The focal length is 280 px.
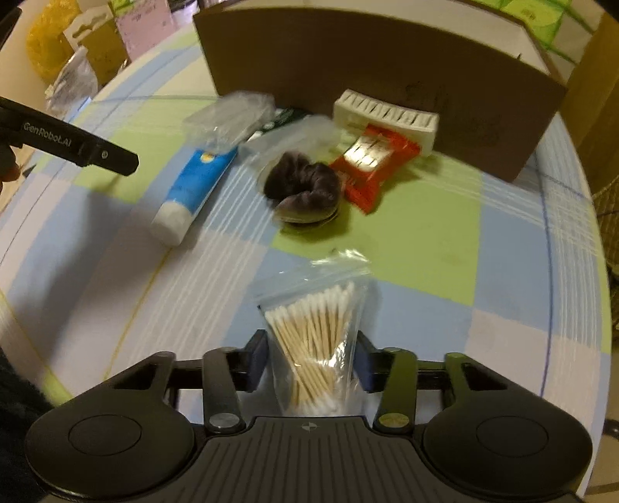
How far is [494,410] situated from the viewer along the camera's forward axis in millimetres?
53

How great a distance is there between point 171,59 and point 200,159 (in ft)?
1.178

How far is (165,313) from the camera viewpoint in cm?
18.4

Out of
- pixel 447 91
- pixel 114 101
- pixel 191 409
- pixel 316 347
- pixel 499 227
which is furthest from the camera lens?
pixel 114 101

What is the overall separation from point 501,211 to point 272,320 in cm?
20.8

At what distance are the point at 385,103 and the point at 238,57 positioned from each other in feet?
0.509

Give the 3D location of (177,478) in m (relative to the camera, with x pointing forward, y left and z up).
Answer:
(0.038, 0.024, -0.038)

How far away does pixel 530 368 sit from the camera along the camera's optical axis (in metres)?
0.149

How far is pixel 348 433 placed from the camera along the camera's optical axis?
0.054 meters

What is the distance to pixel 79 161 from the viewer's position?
0.127 metres

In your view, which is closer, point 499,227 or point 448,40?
point 448,40

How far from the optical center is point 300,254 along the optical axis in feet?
0.652

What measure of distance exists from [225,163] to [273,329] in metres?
0.163

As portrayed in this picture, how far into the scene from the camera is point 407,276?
0.614ft

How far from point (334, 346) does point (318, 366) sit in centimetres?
1.2

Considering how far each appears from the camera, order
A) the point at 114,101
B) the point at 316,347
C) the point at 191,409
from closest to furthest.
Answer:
the point at 316,347 → the point at 191,409 → the point at 114,101

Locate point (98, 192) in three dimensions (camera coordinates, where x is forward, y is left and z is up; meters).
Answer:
(0.248, 0.231, 0.083)

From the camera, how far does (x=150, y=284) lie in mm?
195

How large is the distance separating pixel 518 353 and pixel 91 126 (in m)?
0.592

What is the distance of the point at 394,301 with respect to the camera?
0.180 metres

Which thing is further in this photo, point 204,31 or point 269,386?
point 204,31

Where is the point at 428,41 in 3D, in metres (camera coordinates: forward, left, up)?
(0.145, -0.084, 0.160)

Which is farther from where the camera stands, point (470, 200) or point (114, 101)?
point (114, 101)
